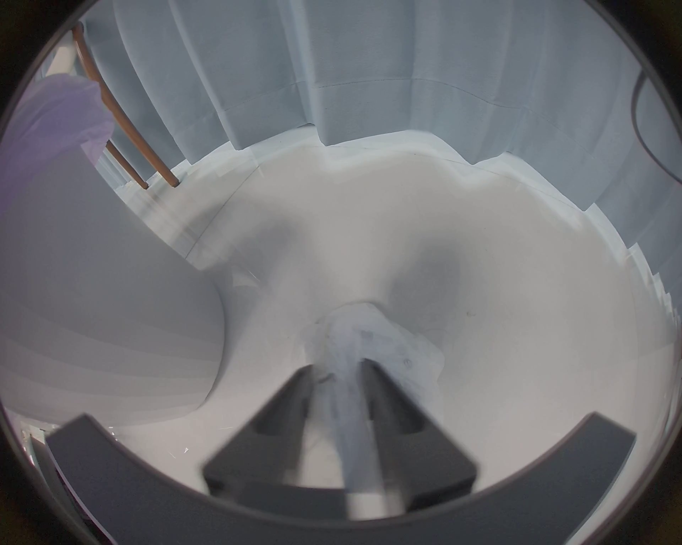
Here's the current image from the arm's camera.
Comparing how far the point at <209, 363> and the point at <228, 287> are from the camera, the nearer is the point at <209, 363>.
Of the pair the point at <278, 267> and the point at <279, 207>, the one farther out is the point at <279, 207>.
Measured from the camera, the point at <482, 276> is 15.5 cm away.
In this image, the depth of the point at <417, 344> is roughly 13.6 cm.
The camera sees the point at <428, 153> at a depth of 25.7 cm.
The distance from the point at <209, 363> to the point at <279, 207> is 21.0 cm.
